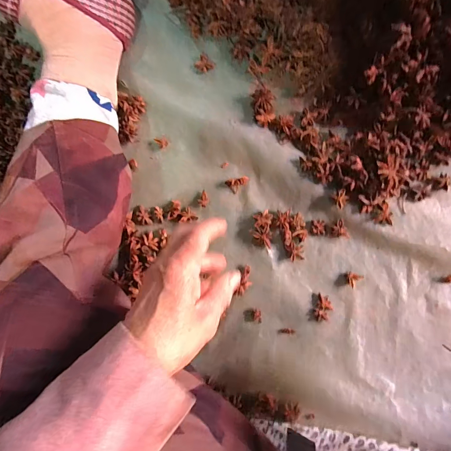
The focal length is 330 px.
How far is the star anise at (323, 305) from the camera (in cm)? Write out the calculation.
Edge pixels: (319, 292), (319, 321)
Actual size ≈ 3.5 cm
Size in the image = 321 - 292 = 29 px
Depth = focal length × actual size / size in the image = 330 × 3.5 / 29 = 39.8 cm
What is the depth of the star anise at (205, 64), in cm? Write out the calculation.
Edge pixels: (199, 55), (212, 69)
Actual size ≈ 2.5 cm
Size in the image = √((212 - 199)² + (69 - 55)²) = 19 px
Depth = focal length × actual size / size in the image = 330 × 2.5 / 19 = 43.4 cm
